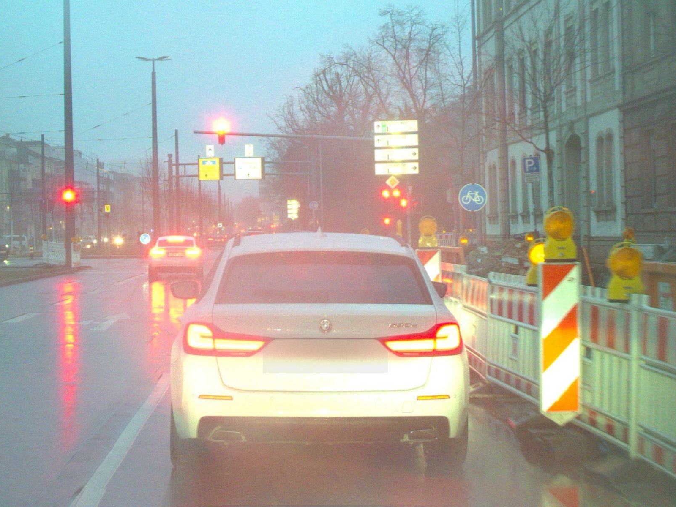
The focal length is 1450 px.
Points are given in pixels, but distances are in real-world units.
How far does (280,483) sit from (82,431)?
111cm

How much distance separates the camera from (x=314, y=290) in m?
7.79

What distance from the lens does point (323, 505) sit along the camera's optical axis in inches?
302

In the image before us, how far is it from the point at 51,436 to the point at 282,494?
4.24 ft

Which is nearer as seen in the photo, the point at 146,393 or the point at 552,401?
the point at 146,393

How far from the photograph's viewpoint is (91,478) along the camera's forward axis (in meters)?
7.64

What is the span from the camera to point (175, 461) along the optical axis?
770 cm

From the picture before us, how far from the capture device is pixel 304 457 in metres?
7.74

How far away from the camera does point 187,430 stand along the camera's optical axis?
7.75 metres

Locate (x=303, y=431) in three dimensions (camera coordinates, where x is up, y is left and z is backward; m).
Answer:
(-0.94, 0.18, -7.72)

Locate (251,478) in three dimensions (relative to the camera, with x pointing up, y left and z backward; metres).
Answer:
(-1.19, 0.46, -7.68)

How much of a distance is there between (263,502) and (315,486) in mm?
291

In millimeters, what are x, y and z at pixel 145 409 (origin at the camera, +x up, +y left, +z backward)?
(-823, 1020, -7660)

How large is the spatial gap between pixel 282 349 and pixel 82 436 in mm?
1164

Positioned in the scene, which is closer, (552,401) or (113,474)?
(113,474)

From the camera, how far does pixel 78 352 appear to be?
7.65 m

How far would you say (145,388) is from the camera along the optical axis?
25.4ft

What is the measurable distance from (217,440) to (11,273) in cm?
4226

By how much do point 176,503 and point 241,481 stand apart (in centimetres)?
40

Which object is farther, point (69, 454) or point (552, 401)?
point (552, 401)

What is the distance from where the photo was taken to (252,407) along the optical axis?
7.75 metres
